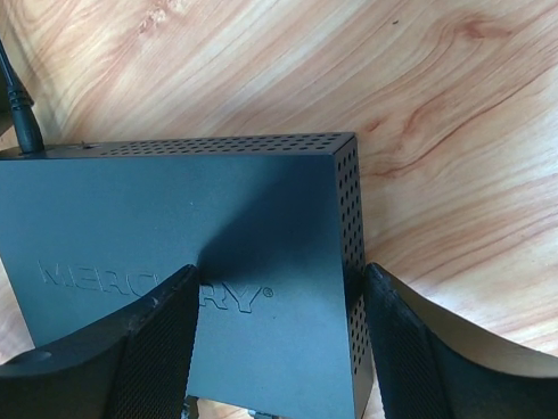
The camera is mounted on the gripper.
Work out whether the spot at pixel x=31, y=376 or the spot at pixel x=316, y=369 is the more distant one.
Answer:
the spot at pixel x=316, y=369
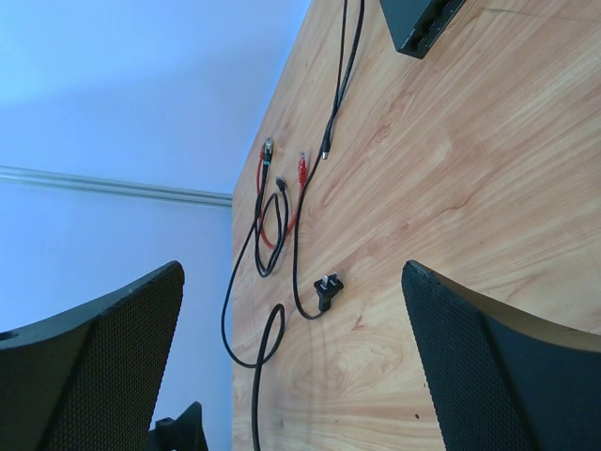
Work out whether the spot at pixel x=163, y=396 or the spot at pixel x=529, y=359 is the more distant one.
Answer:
the spot at pixel x=163, y=396
